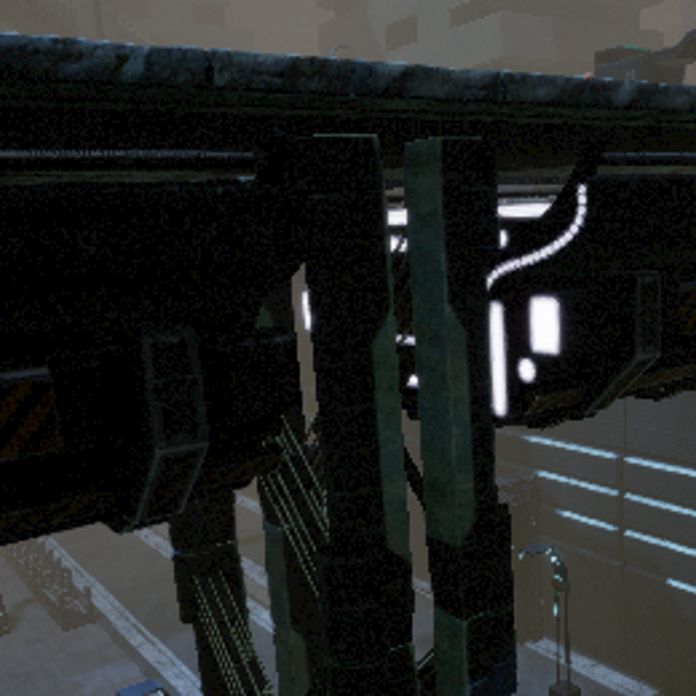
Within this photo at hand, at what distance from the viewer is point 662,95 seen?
401 cm

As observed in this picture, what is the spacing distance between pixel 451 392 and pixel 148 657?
22.5 metres

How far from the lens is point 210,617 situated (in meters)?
6.94

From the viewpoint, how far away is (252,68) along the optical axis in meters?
2.94

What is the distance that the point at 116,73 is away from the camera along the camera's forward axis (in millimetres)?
2720

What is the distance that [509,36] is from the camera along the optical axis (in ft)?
140

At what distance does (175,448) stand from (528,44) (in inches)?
1708

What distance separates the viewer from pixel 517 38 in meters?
42.9

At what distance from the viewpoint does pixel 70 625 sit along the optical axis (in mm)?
27315

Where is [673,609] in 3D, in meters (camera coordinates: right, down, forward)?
(7.84, 6.31, 19.40)

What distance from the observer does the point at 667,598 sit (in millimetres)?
19509

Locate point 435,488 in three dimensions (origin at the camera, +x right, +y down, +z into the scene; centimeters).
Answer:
(58, 93, 542)

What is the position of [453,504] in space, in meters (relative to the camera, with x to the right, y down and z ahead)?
(0.68, 1.01, 5.27)

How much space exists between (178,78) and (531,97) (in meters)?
1.50

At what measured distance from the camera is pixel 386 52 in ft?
166
